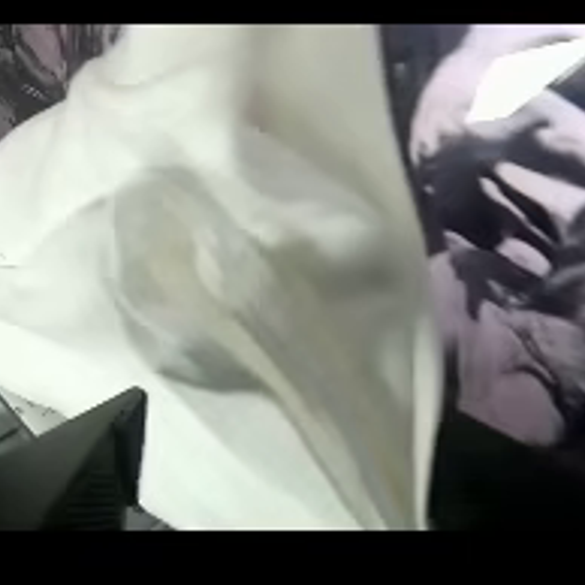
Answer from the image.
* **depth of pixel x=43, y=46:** 10 inches.
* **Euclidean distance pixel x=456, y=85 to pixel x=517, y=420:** 3 inches.
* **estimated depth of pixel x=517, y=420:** 7 inches.
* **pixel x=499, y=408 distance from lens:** 7 inches.
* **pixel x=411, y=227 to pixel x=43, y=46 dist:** 7 inches.
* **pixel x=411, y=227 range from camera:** 6 inches.
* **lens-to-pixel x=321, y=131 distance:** 6 inches.
